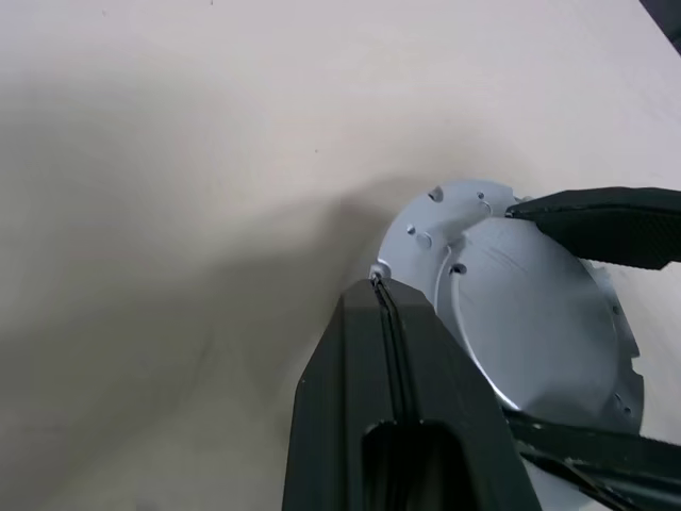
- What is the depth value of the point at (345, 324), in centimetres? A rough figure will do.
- 7 centimetres
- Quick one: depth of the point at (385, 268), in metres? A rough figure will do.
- 0.11 metres
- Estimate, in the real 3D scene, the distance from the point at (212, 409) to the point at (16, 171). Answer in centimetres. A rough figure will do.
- 8 centimetres
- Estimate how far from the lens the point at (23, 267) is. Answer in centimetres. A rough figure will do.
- 10 centimetres
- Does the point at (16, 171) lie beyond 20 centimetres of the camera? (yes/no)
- no
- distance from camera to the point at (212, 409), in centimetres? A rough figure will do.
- 11 centimetres
